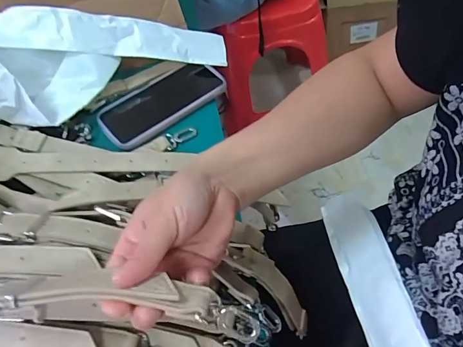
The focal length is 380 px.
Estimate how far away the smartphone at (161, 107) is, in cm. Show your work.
Opposite edges: (105, 136), (221, 74)
Real span across the line of sight ≈ 18.1 cm
Apparent span = √((221 − 105)² + (136 − 74)²) = 132 px
Depth = focal length × real span ÷ apparent span = 380 × 18.1 ÷ 132 = 52.1 cm
